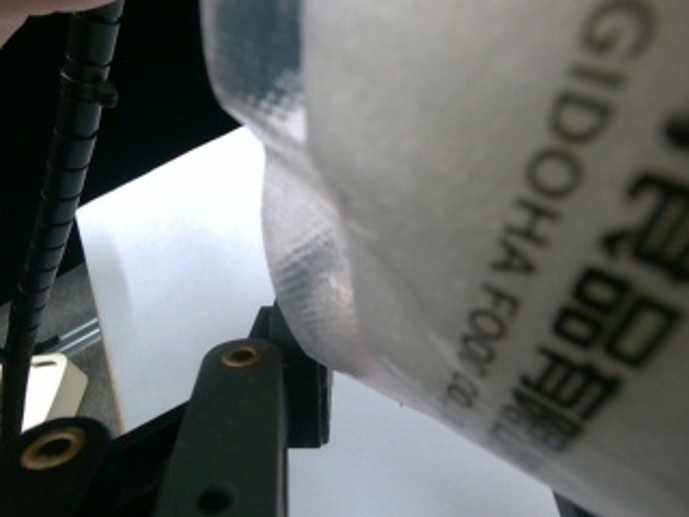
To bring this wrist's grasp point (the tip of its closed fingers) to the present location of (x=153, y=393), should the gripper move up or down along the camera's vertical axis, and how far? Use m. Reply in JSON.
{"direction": "down", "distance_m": 0.067}

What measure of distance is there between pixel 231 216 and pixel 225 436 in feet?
0.935

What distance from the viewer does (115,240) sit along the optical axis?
351 millimetres

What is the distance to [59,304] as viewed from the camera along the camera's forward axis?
1325 millimetres

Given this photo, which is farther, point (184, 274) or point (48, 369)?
point (48, 369)

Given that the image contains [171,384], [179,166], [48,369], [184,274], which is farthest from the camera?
[48,369]

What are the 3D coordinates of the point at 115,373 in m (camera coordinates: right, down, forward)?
(-0.131, 0.066, 0.271)

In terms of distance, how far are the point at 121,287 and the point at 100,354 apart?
102.8cm

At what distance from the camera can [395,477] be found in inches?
7.71

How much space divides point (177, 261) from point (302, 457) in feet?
0.548

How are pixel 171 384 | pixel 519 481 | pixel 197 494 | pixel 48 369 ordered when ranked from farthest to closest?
1. pixel 48 369
2. pixel 171 384
3. pixel 519 481
4. pixel 197 494

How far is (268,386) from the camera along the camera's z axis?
0.074 metres

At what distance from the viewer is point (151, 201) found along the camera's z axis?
1.214 ft

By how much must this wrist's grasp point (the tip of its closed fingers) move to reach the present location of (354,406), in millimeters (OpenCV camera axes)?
(-8, 63, 109)

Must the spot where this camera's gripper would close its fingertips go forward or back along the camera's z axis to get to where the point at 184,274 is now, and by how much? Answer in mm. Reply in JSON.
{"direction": "forward", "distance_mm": 197}

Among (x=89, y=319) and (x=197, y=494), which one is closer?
(x=197, y=494)

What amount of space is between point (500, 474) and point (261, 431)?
15.6 centimetres

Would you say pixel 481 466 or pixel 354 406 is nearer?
pixel 481 466

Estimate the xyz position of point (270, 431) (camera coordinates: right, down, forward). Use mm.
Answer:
(-10, 24, 64)

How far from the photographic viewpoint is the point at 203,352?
265 mm

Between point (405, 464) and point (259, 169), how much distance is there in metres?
0.247

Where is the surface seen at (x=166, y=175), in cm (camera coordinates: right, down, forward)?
(-14.5, -6.8, 38.8)

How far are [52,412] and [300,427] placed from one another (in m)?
1.177

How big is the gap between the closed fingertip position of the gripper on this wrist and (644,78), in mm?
79

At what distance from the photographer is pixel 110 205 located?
0.379 metres

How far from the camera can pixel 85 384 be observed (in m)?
1.165

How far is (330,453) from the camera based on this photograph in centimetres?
21.0
